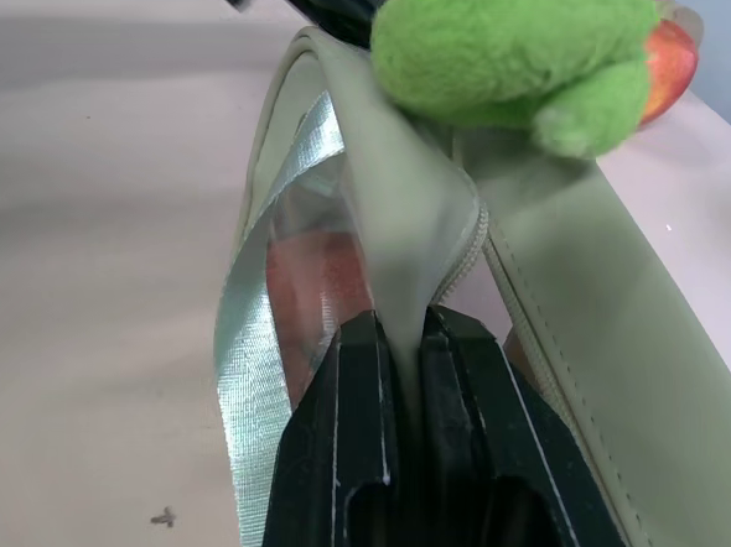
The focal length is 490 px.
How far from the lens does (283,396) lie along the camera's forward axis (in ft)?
0.426

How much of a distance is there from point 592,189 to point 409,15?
0.168 feet

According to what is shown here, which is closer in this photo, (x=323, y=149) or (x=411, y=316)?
(x=411, y=316)

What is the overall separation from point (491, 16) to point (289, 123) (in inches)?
3.22

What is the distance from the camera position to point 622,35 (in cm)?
9.4

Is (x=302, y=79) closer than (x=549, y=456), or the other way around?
(x=549, y=456)

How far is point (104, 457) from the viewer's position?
18.9 centimetres

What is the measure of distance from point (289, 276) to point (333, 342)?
63 millimetres

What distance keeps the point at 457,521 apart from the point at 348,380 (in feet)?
0.074

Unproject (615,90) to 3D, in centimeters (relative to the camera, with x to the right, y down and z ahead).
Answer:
(5.0, -3.7, 9.9)

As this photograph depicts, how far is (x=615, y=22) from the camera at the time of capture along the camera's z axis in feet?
0.302

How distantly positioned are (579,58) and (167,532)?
200 mm

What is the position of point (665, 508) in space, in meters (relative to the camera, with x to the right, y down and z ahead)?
(0.047, 0.037, 0.076)

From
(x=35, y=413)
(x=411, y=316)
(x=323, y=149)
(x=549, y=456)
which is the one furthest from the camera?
(x=35, y=413)

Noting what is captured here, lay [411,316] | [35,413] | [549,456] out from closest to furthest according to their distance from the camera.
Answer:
[549,456] < [411,316] < [35,413]

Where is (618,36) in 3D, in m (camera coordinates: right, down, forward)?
(0.049, -0.046, 0.094)

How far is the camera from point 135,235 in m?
0.252

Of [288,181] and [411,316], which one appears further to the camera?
[288,181]

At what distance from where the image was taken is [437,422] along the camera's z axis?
2.53 inches

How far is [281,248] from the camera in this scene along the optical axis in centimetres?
13.5

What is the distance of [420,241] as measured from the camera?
86 millimetres

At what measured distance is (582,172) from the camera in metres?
0.104

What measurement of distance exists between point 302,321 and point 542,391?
0.212 ft
